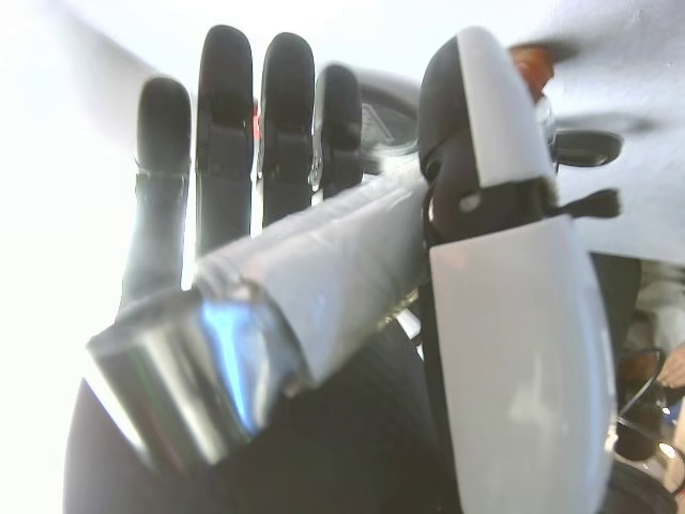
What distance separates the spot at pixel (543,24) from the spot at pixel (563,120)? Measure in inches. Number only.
3.6
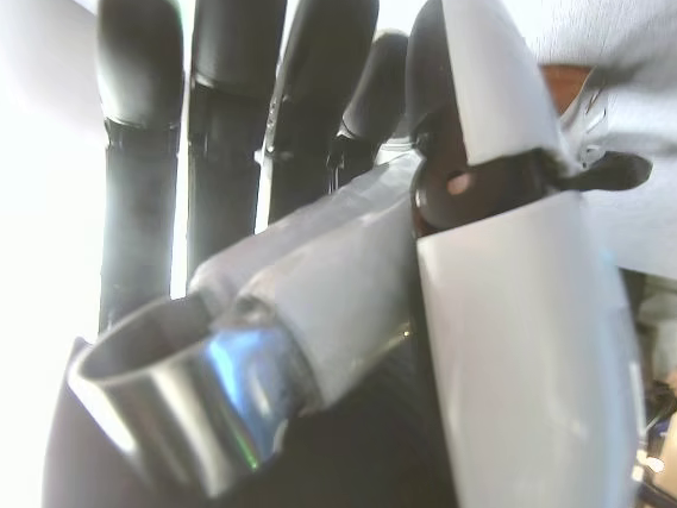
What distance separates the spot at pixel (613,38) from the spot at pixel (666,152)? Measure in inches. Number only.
4.4
